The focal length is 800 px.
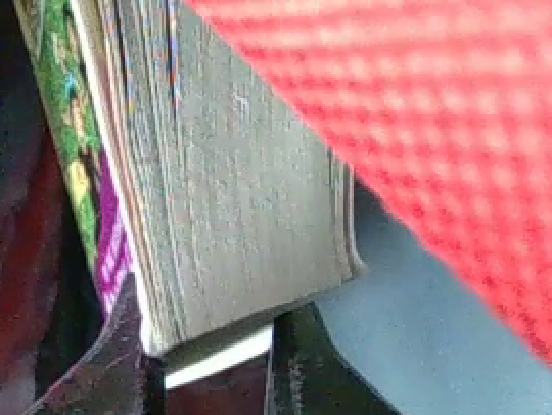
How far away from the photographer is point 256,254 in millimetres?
117

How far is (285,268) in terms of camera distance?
0.120 metres

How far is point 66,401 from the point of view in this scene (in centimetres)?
8.8

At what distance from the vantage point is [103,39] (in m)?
0.102

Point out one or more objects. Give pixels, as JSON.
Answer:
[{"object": "thick book", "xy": [209, 180]}]

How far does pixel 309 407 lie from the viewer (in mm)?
89

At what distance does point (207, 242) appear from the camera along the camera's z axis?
0.114 metres

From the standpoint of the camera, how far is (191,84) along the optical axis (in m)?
0.107

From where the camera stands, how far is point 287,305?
0.405ft
